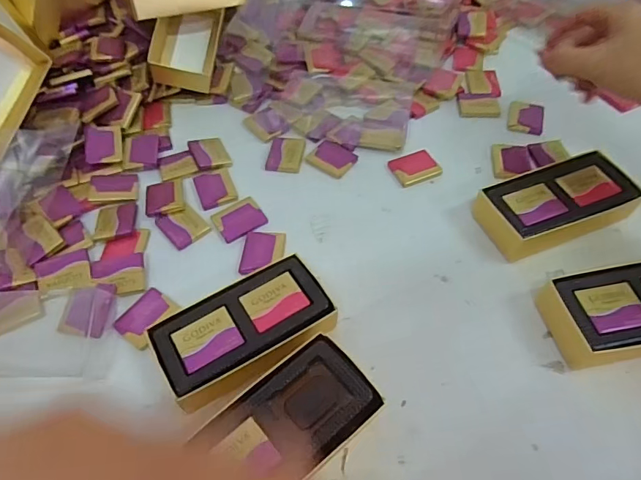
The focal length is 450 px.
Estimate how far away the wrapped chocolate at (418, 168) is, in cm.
40.6
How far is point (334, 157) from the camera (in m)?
0.41
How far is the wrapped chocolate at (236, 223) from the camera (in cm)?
37.8
